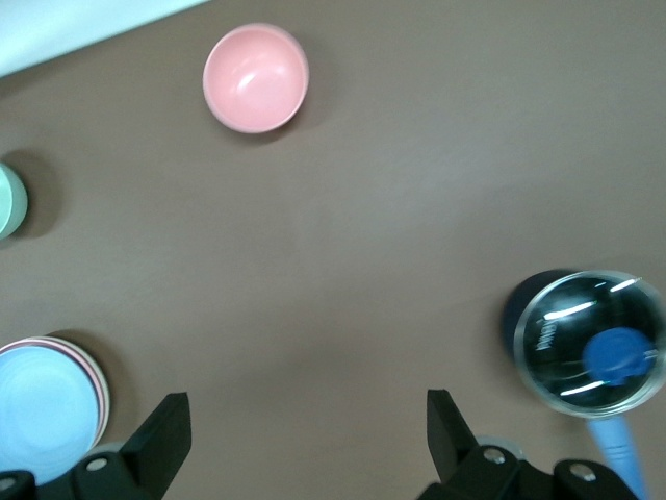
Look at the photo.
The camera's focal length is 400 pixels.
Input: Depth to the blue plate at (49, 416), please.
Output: approximately 23 in
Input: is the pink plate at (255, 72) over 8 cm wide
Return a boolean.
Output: true
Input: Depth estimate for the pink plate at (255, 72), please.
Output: approximately 22 in
